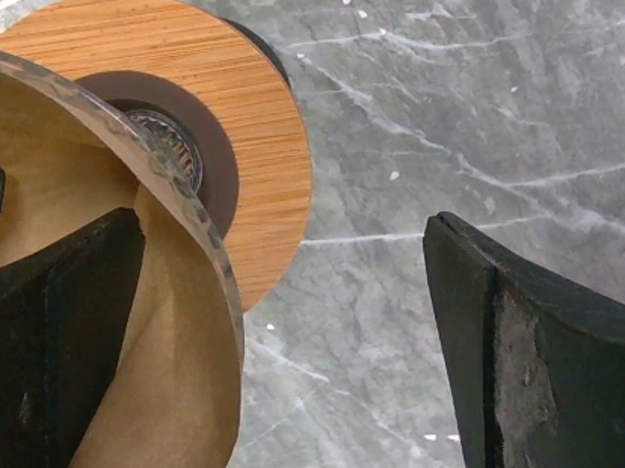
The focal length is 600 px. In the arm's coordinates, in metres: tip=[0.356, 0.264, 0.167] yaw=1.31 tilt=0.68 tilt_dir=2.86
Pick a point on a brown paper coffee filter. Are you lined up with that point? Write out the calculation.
Brown paper coffee filter: pixel (162, 435)
Going straight down, the gripper lands at: (293, 199)
Offset right in the image ≈ -0.026 m
Offset up in the image ≈ -0.031 m
Image right, in the arm's axes = (cos(yaw), sin(yaw)) = (cos(1.31), sin(1.31)) = (0.258, 0.966)
Image up, in the arm's axes = (-sin(yaw), cos(yaw)) = (-0.966, 0.258)
Move = offset right × image right + offset up × image up = -0.026 × (0.258, 0.966) + (-0.031) × (-0.966, 0.258) = (0.023, -0.033) m
Target = tip + move = (0.356, 0.264) + (0.023, -0.033) = (0.379, 0.231) m
Distance to move = √(0.023² + (-0.033)²) = 0.040 m
Lined up (within 0.02 m)? 0.040 ≥ 0.02, so no
